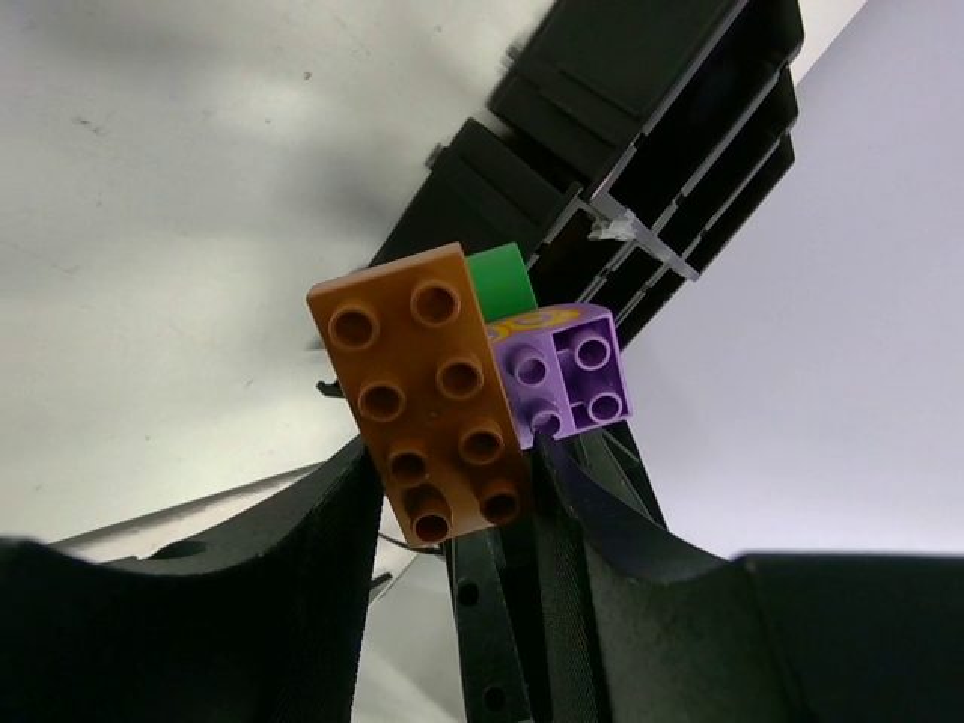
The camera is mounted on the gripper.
<question>Which side of the orange brick at [399, 323], left or right in the image, would need padding to protect it from a sideways knock against the small purple lego at [558, 353]?</question>
<answer>Right</answer>
<question>Which direction, right or left as seen by the camera, moves the small purple lego at [558, 353] horizontally farther from the orange brick at [399, 323]?</question>
<answer>Right</answer>
